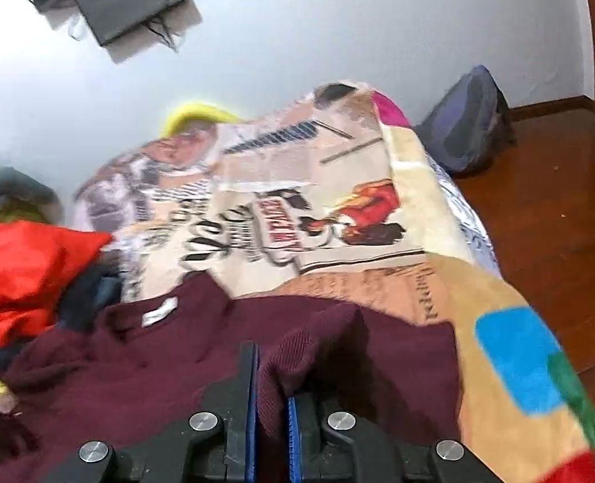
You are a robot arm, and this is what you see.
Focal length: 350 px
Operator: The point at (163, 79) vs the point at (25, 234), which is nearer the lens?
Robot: the point at (25, 234)
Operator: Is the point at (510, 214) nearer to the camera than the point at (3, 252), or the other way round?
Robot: the point at (3, 252)
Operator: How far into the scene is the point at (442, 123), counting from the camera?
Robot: around 125.3 cm
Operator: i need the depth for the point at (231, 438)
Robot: around 6.8 cm
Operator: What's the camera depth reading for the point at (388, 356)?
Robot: around 23.8 cm
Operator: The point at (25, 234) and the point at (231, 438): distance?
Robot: around 55.4 cm
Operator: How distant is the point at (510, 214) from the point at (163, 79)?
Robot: around 143.2 cm
